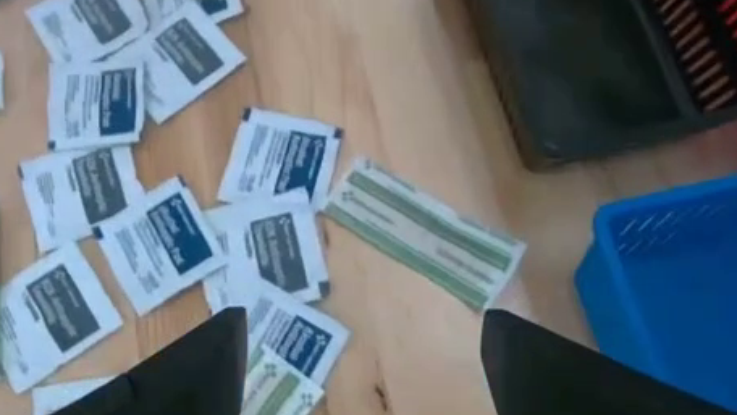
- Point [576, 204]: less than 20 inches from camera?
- yes
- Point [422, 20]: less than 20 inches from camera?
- yes
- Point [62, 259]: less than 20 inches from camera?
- yes
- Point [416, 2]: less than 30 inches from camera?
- yes
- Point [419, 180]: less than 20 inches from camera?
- yes
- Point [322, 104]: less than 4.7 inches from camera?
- no
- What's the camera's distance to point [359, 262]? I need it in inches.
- 9.5 inches
